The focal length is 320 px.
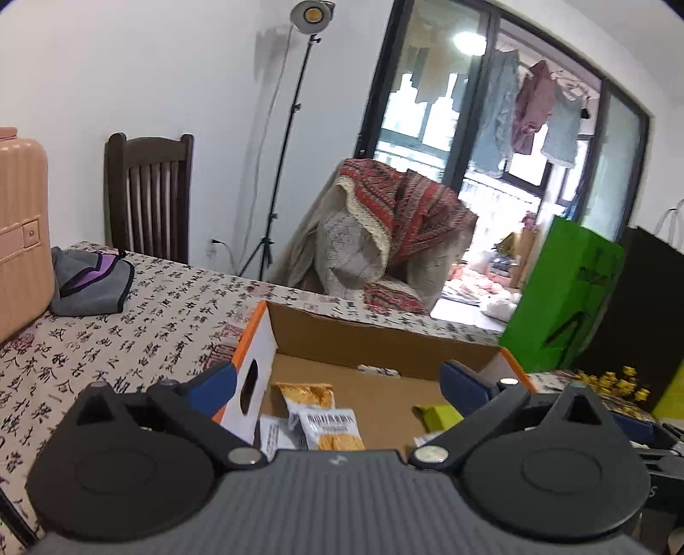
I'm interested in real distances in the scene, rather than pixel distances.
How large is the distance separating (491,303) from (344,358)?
9.101 ft

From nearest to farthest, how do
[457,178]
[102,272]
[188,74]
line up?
[102,272] < [188,74] < [457,178]

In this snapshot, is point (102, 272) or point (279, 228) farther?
point (279, 228)

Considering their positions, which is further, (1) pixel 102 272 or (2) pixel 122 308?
(1) pixel 102 272

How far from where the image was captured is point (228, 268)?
5.607 feet

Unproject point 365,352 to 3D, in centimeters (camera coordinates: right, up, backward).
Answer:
(3.3, -8.7, -40.4)

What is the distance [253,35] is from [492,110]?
191.5 centimetres

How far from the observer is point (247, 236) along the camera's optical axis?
170.4 cm

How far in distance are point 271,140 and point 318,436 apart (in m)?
1.530

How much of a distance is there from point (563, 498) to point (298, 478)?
0.166 feet

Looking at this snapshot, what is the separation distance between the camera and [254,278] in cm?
176.8

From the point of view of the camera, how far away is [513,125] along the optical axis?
88.29 inches

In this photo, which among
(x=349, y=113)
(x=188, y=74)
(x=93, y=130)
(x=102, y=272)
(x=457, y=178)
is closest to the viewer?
(x=102, y=272)

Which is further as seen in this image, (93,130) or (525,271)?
(525,271)

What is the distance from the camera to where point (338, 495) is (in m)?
0.048

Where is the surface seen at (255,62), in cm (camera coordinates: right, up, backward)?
(-42.6, 111.7, -128.6)

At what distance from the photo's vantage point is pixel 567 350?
0.501 meters

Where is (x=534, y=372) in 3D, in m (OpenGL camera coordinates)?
(0.359, -0.162, -0.494)

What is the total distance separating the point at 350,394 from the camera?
36.4 centimetres

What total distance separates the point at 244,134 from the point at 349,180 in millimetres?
811

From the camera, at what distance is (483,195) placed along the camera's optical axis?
3.187m

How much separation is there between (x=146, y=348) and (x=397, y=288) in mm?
897

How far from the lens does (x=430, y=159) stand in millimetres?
2131
